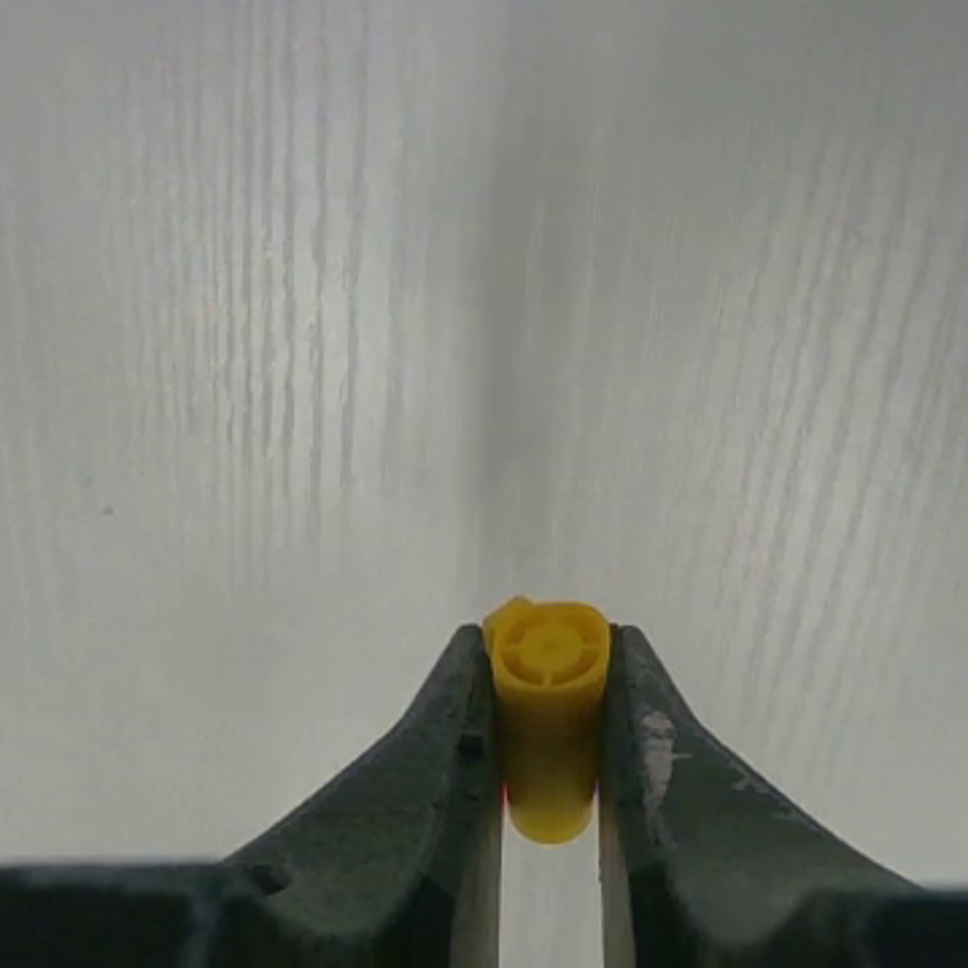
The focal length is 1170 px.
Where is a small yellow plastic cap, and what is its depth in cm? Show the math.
Position in the image: (546, 637)
Edges: (547, 605), (547, 842)
Span in pixels = 842 - 605 = 237 px
Actual span ≈ 2.7 cm
Distance = focal length × actual span / span in pixels = 1170 × 2.7 / 237 = 13.3 cm
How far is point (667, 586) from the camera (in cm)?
18.4
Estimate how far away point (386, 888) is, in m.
0.07
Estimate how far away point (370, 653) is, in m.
0.19
